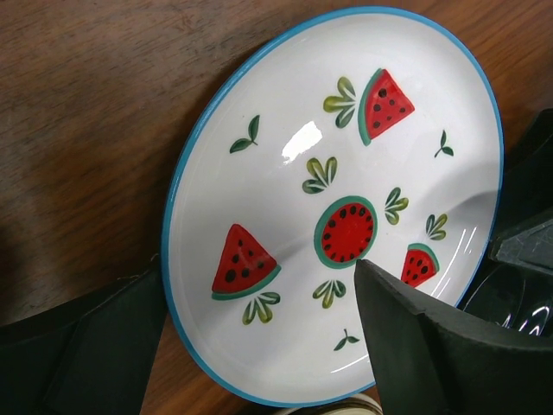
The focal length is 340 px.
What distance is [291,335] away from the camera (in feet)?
0.576

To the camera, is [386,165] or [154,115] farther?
[386,165]

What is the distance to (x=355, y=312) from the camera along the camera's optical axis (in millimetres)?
193

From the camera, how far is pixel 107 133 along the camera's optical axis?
0.123 meters

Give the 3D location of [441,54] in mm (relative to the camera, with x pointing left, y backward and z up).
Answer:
(-76, -160, 74)

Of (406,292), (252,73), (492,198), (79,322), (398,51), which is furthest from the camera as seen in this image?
(492,198)

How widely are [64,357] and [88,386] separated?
0.048 feet

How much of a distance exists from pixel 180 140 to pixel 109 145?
2.6 centimetres

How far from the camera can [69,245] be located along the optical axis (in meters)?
0.128

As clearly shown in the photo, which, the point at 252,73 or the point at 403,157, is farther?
the point at 403,157

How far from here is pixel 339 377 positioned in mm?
191

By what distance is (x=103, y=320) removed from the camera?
0.087 m

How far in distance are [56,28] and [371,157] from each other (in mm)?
135

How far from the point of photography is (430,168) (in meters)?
0.186

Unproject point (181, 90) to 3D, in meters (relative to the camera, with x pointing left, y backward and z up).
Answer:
(0.039, -0.130, 0.046)

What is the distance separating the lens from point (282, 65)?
12.9 centimetres

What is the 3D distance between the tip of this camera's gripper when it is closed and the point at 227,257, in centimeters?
1.6

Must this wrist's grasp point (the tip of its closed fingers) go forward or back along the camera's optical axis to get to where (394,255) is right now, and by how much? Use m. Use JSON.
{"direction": "forward", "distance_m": 0.048}

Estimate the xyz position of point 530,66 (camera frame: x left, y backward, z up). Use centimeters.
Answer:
(-16.6, -22.2, 9.6)

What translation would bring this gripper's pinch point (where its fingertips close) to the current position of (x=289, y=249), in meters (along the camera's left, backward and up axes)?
(-0.012, -0.013, 0.006)

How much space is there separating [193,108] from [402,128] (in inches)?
4.04

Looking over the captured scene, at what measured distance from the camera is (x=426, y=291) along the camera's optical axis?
8.47 inches

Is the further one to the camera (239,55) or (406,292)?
(239,55)

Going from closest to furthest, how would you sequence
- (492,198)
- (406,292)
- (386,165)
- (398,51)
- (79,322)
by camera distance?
1. (79,322)
2. (406,292)
3. (398,51)
4. (386,165)
5. (492,198)

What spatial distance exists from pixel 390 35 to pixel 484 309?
0.239m

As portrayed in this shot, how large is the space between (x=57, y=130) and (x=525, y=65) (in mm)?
269

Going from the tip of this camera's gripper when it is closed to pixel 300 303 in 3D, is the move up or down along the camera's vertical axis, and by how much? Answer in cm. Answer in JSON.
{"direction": "down", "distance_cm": 2.3}
